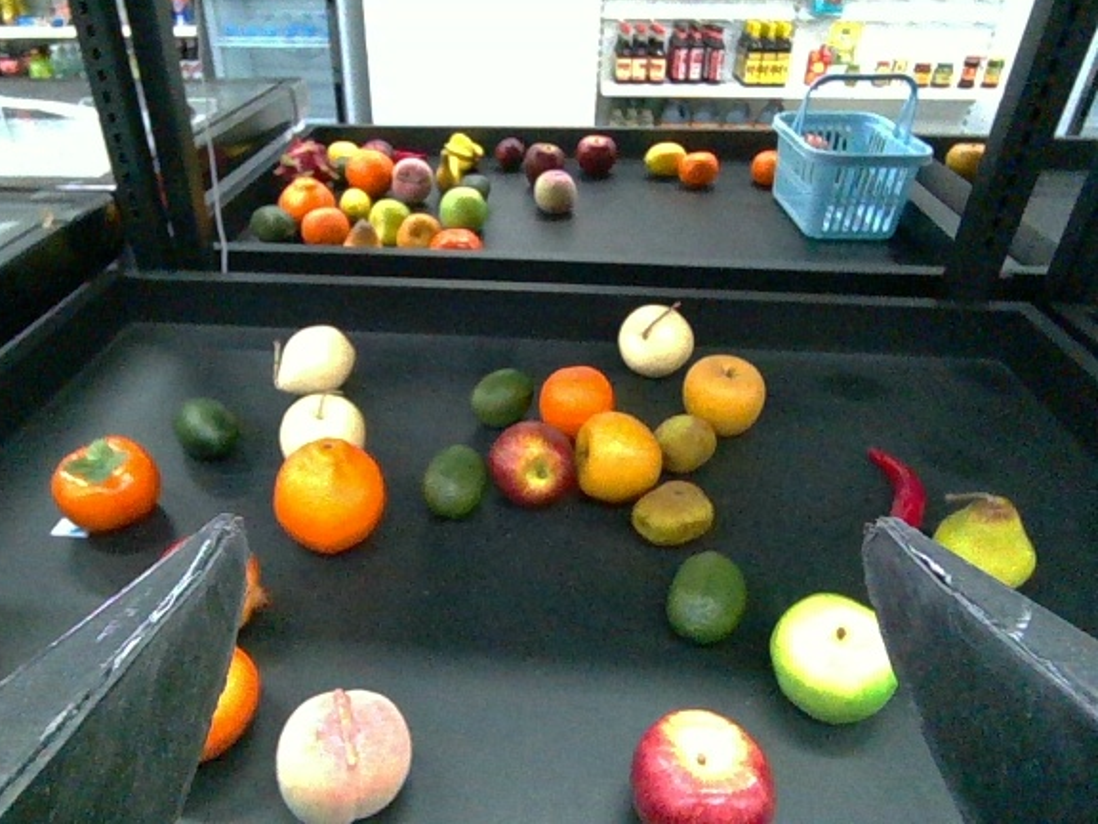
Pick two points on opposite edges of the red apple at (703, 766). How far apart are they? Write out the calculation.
True size: about 7.8 cm
Endpoints: (631, 766), (769, 766)
Apparent size = 769 - 631 = 138 px
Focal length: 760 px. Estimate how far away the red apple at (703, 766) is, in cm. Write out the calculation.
Distance from the camera = focal length * true size / apparent size = 760 * 7.8 / 138 = 43.0 cm
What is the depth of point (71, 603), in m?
0.621
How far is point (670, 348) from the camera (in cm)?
88.4
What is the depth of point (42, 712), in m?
0.065
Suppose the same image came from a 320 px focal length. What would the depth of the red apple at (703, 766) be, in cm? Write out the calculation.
Distance from the camera = focal length * true size / apparent size = 320 * 7.8 / 138 = 18.1 cm
